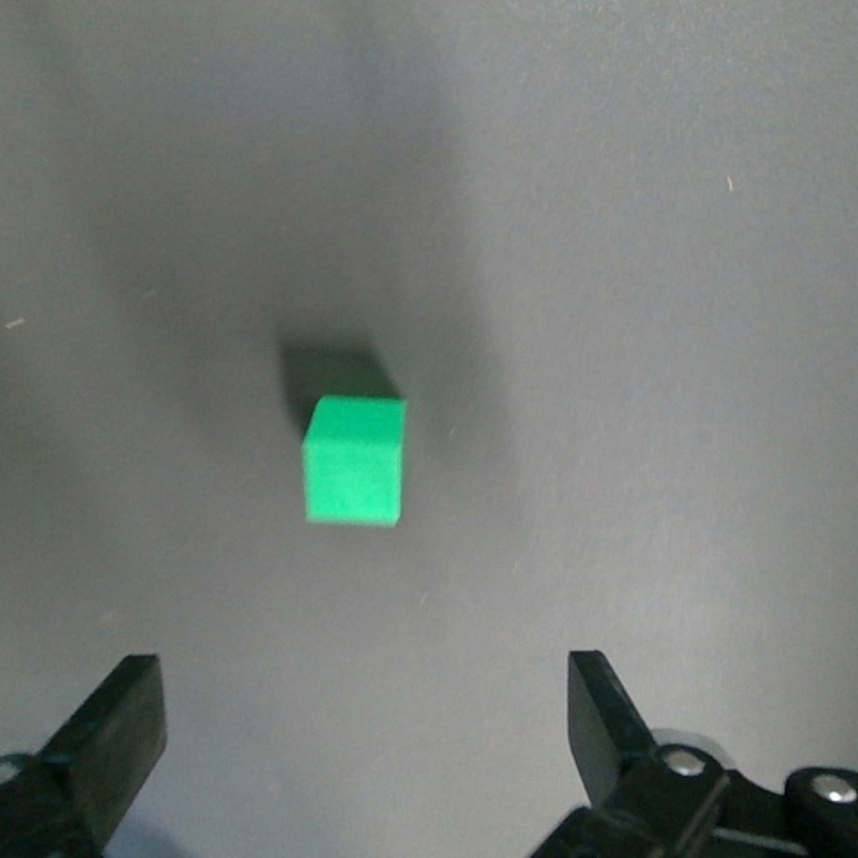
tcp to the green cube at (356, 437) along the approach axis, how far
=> 9.3 cm
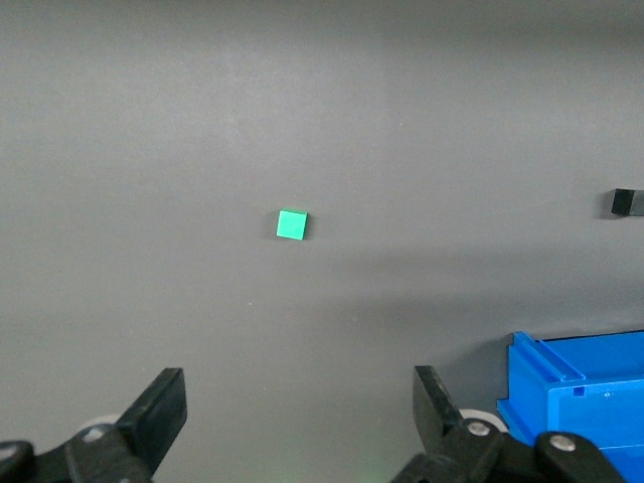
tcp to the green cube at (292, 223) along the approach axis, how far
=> 39.9 cm
